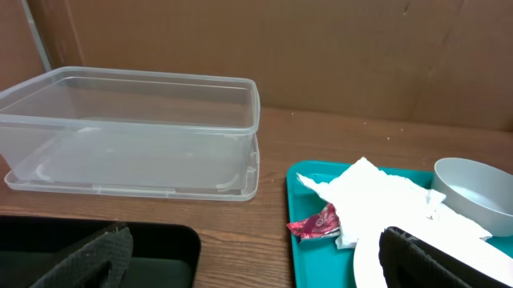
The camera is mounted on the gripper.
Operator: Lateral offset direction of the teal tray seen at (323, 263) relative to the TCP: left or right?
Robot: right
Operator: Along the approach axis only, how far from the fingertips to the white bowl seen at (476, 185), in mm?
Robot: 245
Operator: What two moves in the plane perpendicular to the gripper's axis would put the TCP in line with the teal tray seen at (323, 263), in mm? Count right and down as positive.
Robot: (68, 157)
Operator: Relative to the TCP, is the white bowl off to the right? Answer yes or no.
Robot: Yes
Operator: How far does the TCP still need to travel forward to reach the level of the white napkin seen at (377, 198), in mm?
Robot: 199
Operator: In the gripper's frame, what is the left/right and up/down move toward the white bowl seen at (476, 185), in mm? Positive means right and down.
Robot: (322, 148)
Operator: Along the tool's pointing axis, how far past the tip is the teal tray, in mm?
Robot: 117
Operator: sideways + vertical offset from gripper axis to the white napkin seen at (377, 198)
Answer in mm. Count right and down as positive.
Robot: (153, 137)
